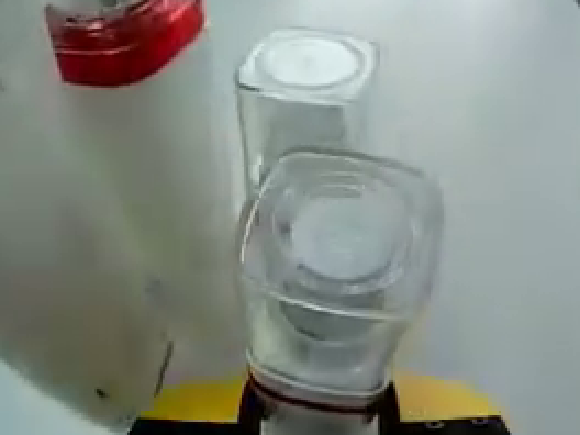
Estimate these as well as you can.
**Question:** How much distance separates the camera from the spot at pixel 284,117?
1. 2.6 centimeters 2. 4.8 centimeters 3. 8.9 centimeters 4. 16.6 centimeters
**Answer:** 3

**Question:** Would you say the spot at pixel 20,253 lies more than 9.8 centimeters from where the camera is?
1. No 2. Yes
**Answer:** 1

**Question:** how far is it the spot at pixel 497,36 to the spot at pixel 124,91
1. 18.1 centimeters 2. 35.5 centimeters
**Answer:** 2

